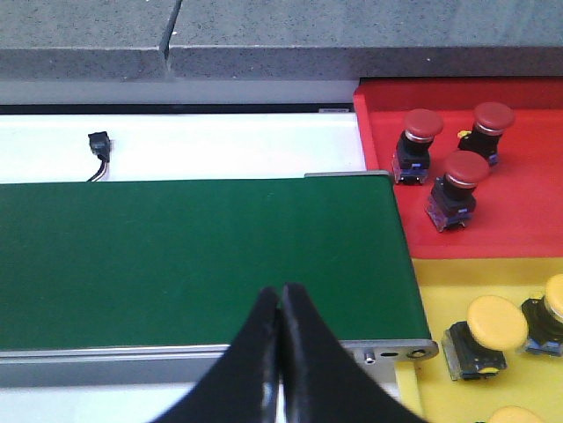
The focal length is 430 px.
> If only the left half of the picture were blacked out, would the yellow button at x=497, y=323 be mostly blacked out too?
no
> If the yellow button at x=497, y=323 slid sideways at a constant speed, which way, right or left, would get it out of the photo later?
left
